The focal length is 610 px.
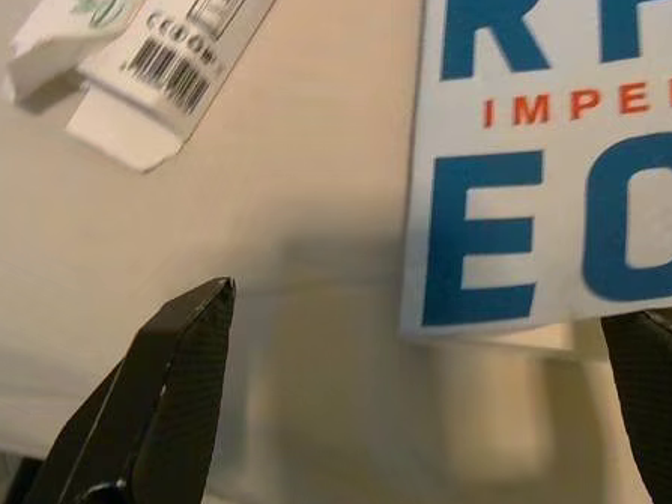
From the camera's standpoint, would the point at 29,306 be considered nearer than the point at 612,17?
No

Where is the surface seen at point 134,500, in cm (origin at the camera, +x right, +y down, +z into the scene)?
(-2.2, 2.7, 6.8)

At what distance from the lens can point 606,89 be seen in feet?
0.398

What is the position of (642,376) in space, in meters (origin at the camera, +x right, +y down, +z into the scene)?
(0.046, 0.019, 0.090)

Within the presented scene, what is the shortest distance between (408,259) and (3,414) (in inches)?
4.58

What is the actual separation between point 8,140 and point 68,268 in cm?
3.9

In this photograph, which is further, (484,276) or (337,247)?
(337,247)

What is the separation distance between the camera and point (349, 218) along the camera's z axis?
0.146m

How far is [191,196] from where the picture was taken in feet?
0.507

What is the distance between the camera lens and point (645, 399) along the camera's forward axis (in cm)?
8.9

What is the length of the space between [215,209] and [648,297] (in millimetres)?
99

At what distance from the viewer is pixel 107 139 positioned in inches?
6.26

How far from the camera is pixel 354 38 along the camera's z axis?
161 mm

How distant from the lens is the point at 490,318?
0.392 ft

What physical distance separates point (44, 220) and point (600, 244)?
13.0 centimetres

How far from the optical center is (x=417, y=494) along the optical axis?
0.461 ft

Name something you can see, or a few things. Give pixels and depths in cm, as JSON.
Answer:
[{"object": "book", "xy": [638, 92], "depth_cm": 11.8}]

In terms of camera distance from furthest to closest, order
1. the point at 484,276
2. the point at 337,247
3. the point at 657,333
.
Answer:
1. the point at 337,247
2. the point at 484,276
3. the point at 657,333
